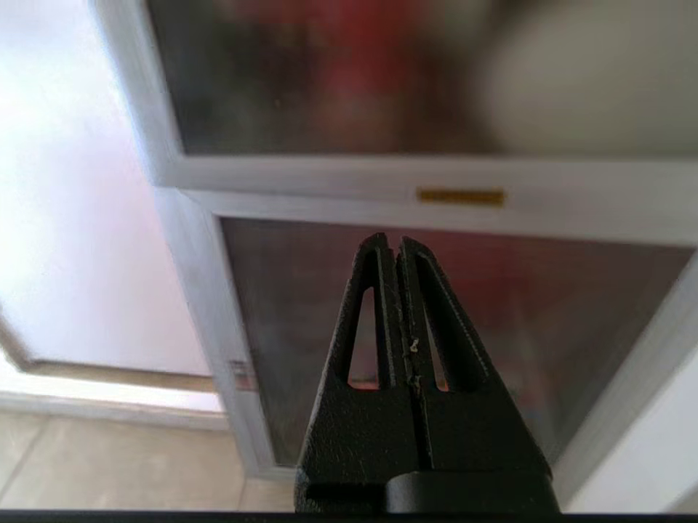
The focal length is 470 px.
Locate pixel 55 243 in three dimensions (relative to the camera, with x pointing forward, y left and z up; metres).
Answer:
(0.925, 0.570, 0.034)

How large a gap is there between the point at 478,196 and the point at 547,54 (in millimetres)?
147

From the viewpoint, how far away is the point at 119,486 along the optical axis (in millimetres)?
1191

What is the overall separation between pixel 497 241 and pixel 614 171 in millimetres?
137

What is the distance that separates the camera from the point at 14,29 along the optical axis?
655mm

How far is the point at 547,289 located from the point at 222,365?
1.640 ft

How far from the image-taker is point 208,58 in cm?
43.4

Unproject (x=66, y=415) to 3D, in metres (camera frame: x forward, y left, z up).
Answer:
(1.319, 0.787, -0.431)

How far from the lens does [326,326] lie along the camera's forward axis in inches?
26.78

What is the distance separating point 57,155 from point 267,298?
0.457 meters

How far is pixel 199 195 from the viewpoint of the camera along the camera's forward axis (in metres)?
0.541

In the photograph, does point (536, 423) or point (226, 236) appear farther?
point (536, 423)

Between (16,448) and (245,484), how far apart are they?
62.3 cm

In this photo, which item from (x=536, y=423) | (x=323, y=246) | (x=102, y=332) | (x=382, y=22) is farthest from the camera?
(x=102, y=332)

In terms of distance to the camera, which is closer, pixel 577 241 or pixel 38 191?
pixel 577 241

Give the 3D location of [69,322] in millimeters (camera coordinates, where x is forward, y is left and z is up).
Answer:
(1097, 646, -143)

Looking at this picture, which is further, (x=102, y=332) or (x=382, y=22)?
(x=102, y=332)

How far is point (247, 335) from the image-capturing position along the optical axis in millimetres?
707

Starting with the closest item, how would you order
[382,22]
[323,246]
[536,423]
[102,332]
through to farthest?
1. [382,22]
2. [323,246]
3. [536,423]
4. [102,332]

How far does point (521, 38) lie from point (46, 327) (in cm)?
117.7

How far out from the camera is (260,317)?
67.9 cm

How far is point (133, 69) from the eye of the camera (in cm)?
44.6

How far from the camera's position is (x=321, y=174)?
19.86 inches
